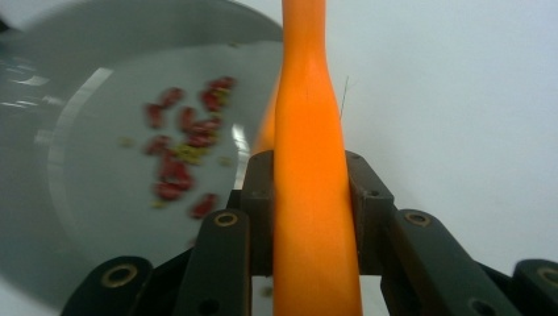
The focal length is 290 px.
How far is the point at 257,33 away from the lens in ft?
0.66

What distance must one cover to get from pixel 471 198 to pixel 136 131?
0.19 metres

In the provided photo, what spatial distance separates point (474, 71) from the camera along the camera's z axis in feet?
0.60

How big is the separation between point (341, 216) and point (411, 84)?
136 millimetres

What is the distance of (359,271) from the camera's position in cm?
8.1

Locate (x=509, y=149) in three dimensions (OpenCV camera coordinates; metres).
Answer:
(0.132, -0.005, 0.160)

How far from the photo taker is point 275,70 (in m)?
0.19

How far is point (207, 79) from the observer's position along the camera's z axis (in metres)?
0.18

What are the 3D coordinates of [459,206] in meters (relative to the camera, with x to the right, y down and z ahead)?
(0.094, 0.024, 0.147)

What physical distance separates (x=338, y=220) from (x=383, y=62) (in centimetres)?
14.6

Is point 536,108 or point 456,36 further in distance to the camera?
point 456,36

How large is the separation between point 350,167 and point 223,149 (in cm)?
9.0

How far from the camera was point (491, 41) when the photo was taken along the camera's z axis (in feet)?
0.64

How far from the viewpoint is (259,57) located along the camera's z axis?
0.19m

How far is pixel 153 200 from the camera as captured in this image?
151 mm

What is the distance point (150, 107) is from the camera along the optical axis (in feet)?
0.58

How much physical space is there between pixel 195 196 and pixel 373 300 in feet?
0.32

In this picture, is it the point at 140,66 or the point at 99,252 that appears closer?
the point at 99,252

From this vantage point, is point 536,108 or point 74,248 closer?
point 74,248

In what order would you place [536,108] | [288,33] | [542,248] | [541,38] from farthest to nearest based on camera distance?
1. [541,38]
2. [536,108]
3. [542,248]
4. [288,33]

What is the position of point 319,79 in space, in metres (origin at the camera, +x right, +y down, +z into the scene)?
(0.016, -0.030, 0.109)

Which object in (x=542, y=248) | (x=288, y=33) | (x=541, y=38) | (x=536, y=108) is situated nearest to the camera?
(x=288, y=33)

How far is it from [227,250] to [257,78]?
0.469ft
